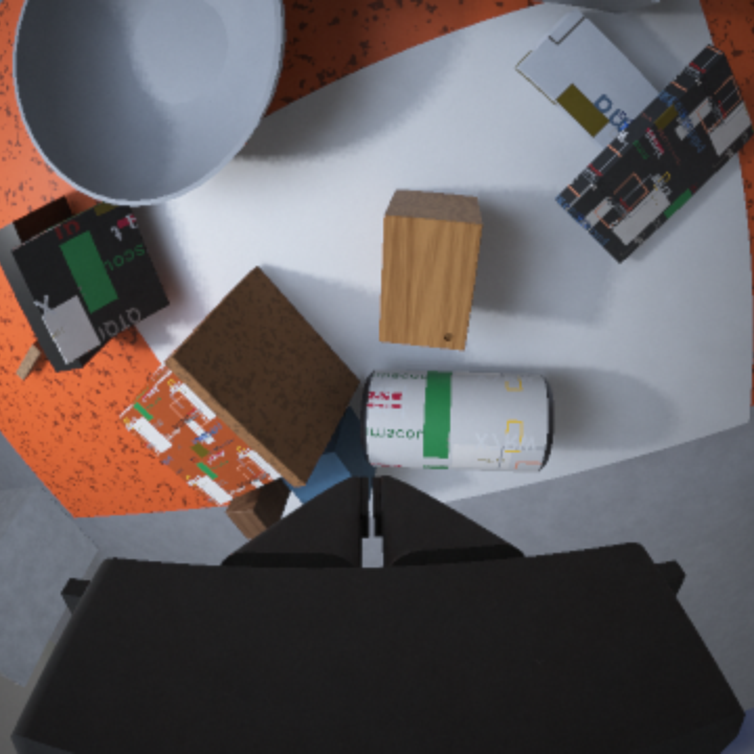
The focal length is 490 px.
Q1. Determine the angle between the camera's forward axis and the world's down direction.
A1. 36°

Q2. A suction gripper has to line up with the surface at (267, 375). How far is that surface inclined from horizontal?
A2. 75°

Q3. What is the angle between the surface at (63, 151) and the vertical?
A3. 16°

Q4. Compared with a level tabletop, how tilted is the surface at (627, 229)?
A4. 29°

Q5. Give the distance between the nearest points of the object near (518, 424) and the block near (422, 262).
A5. 4 cm

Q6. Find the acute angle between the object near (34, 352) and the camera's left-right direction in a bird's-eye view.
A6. 38°

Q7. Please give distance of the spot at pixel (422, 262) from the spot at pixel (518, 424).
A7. 12 cm

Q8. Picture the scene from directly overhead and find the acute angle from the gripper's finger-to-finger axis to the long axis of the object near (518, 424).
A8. 3°

